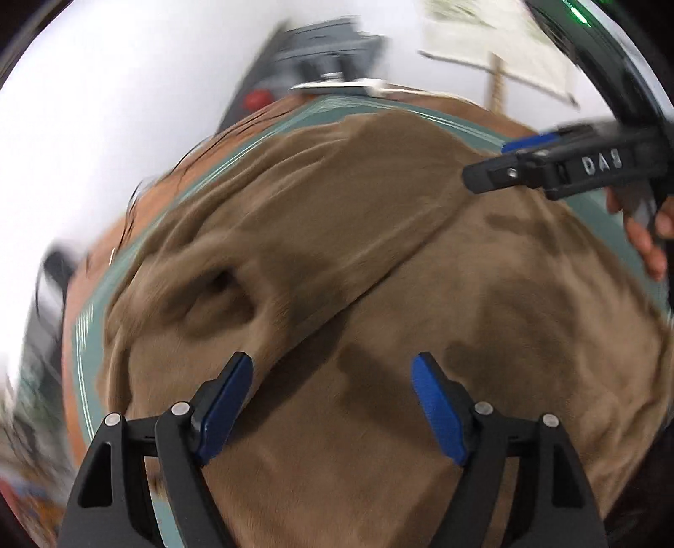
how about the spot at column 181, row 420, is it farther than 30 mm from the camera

yes

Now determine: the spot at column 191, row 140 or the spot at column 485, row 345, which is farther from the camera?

the spot at column 191, row 140

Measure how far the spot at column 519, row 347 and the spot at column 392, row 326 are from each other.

approximately 100 mm

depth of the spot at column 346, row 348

approximately 183 mm

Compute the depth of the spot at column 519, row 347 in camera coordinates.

approximately 149 mm

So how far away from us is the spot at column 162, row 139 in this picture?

approximately 1257 mm

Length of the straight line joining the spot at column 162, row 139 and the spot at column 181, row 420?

approximately 1926 mm

